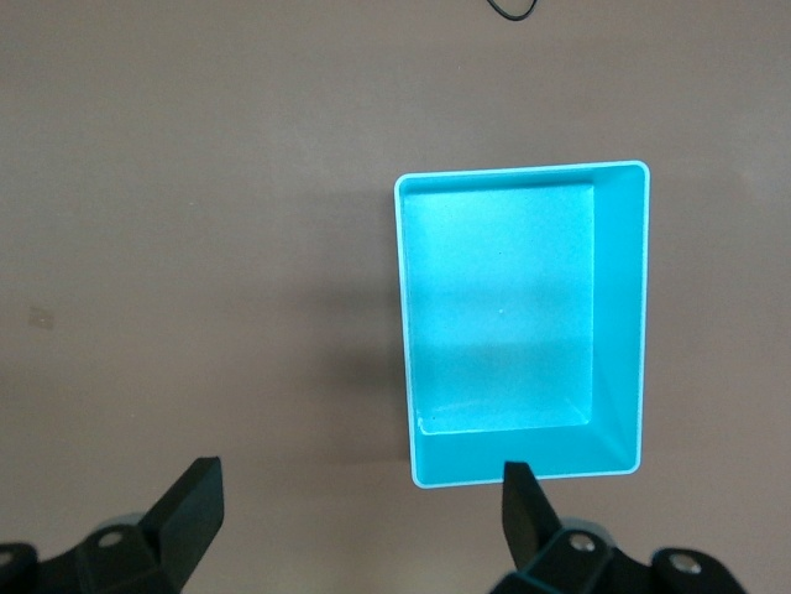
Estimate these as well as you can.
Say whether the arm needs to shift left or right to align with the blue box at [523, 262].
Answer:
right
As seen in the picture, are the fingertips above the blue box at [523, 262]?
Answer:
no
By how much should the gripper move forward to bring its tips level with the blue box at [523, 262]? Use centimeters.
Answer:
40.1
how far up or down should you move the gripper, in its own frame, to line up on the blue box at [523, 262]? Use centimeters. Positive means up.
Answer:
5.5
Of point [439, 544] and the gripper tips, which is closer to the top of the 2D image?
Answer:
the gripper tips
